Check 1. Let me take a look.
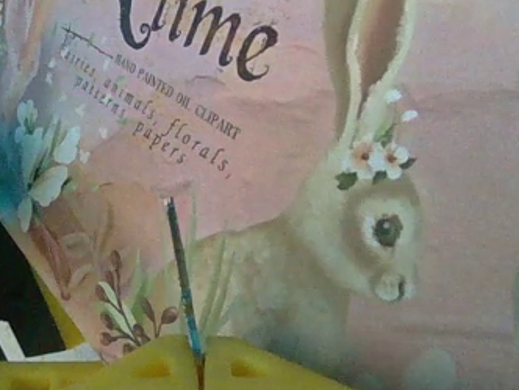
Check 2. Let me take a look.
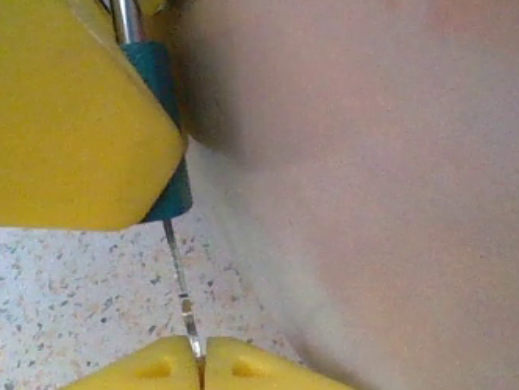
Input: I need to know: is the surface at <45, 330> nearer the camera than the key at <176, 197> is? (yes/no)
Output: no
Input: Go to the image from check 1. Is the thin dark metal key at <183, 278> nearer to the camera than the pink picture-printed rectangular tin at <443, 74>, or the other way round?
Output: pink picture-printed rectangular tin
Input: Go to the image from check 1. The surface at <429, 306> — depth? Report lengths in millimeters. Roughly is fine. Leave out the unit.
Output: 83
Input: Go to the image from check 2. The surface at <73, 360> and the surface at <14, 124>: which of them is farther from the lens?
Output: surface at <73, 360>
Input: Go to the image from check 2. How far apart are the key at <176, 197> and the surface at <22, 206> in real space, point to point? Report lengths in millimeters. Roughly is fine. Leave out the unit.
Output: 22
